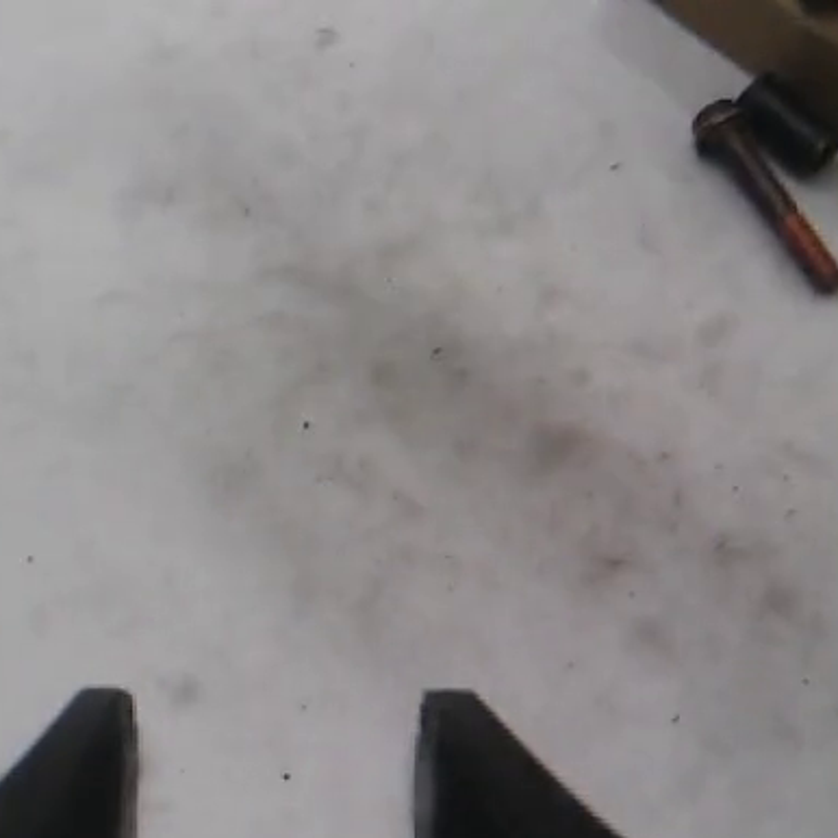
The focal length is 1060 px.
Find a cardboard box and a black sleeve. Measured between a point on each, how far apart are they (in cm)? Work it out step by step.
Cardboard box: at (804, 57), depth ≈ 36.7 cm
Black sleeve: at (784, 120), depth ≈ 36.1 cm
Offset across the image ≈ 2.6 cm
Depth offset = 36.7 - 36.1 = 0.6 cm
Total distance = √(offset across the image² + depth offset²) = √(2.6² + 0.6²) = 2.7 cm
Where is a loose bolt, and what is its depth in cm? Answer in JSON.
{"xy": [767, 198], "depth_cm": 35.6}
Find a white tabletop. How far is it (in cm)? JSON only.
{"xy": [20, 324], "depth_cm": 36.8}
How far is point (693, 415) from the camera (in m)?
0.34
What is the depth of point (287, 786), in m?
0.30
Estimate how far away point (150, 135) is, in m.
0.40
